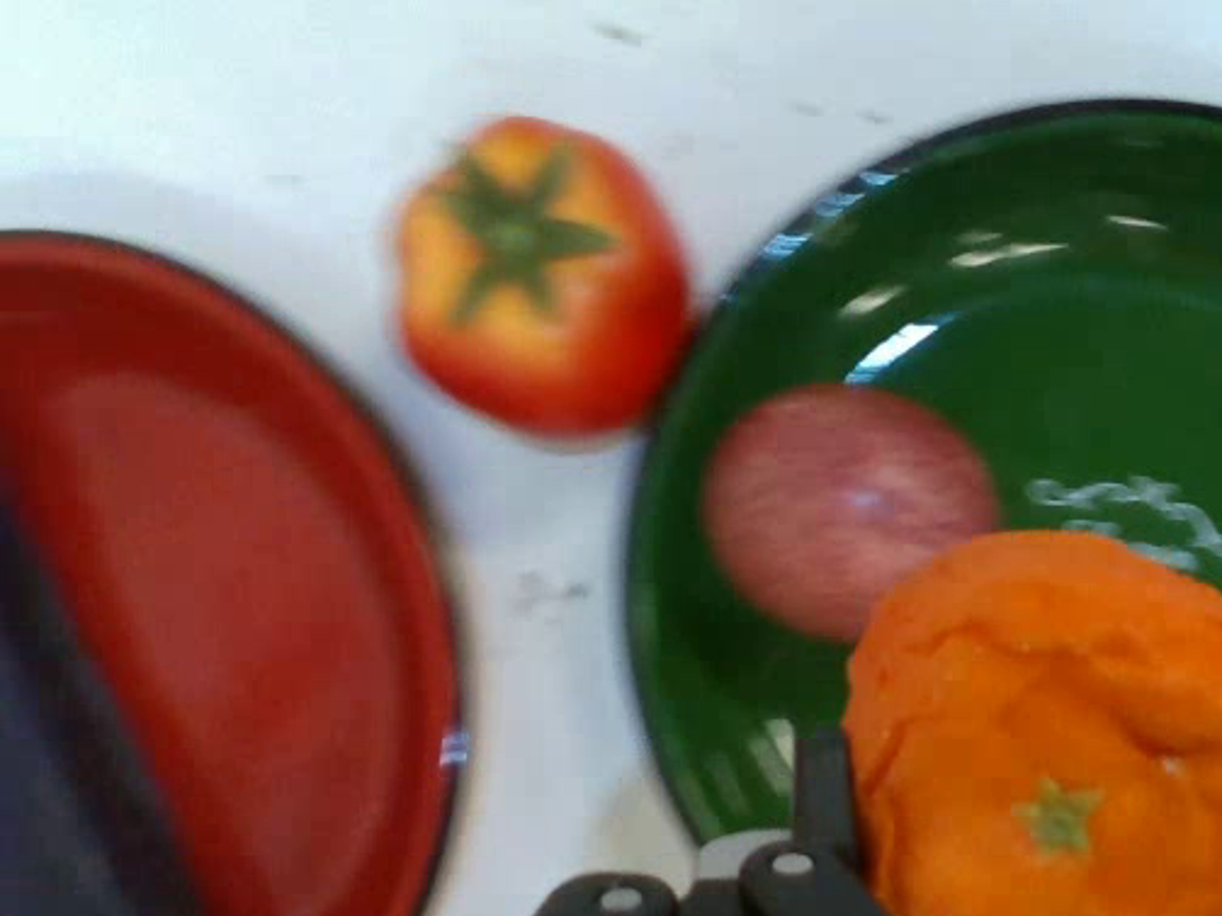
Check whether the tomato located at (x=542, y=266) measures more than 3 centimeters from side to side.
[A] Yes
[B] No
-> A
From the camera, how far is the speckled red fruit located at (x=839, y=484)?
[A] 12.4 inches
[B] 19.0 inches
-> A
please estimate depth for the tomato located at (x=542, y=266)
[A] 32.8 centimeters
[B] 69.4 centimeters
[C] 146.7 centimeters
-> A
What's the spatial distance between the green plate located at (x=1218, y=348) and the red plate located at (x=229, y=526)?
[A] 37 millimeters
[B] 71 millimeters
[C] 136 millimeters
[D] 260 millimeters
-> D
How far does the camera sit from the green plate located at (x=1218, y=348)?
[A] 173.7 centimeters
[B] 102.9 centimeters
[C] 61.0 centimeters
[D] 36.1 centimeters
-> D
